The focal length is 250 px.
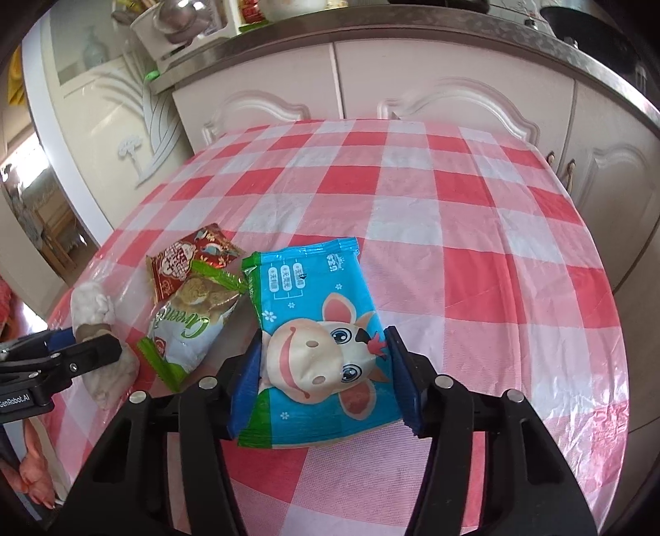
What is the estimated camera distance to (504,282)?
0.13 m

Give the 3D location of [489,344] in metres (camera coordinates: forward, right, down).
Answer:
(0.112, 0.088, 0.041)

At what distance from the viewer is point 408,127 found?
0.32 metres

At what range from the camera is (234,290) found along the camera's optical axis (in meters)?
0.14

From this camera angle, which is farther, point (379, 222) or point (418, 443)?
point (379, 222)

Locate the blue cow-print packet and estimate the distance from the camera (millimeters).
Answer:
(313, 325), 111 millimeters

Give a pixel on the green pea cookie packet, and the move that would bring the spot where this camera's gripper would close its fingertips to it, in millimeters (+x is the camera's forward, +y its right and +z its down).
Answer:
(190, 321), offset (-4, -78, -7)

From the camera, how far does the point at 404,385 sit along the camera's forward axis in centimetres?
8.0

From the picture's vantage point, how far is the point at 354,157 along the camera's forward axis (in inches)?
10.50

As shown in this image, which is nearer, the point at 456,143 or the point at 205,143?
the point at 456,143

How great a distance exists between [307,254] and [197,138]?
0.55m

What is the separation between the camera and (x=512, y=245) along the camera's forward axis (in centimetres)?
15.0

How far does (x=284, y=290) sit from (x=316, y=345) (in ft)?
0.12

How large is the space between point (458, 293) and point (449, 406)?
91 mm

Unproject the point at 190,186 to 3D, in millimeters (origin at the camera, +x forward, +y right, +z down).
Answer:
(304, -190, -116)

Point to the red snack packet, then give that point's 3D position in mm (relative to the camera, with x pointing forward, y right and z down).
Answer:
[185, 255], at (174, -109, -10)

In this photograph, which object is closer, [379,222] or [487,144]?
[379,222]

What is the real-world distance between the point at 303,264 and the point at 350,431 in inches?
3.51

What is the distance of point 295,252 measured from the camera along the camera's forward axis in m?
0.15

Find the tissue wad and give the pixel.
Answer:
(94,309)

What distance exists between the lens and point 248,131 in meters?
0.43
